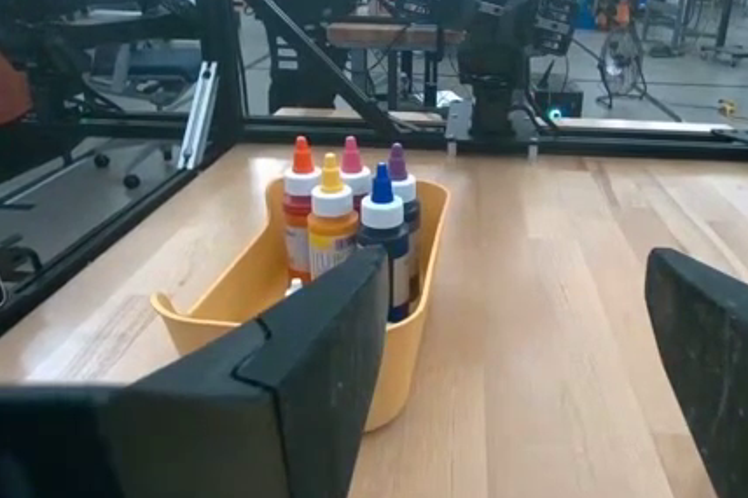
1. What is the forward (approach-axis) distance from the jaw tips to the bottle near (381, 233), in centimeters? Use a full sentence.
Moving straight along its axis, the tool tip reaches the level of the bottle near (381, 233) after 23.5 cm.
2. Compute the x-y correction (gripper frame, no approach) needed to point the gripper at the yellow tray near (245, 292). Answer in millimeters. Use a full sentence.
In the gripper's frame, pointing the fingers straight at the yellow tray near (245, 292) calls for a shift of 156 mm left and 146 mm down.
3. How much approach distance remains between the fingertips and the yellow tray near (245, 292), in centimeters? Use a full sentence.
The fingertips would come level with the yellow tray near (245, 292) after a forward move of 24.1 cm.
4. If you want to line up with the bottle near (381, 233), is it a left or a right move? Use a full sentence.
The bottle near (381, 233) is positioned to the gripper's left.
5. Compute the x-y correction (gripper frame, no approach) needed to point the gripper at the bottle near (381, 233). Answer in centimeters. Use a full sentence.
To center the bottle near (381, 233) on the tool axis, the gripper moves 6.0 cm left and 9.8 cm down.
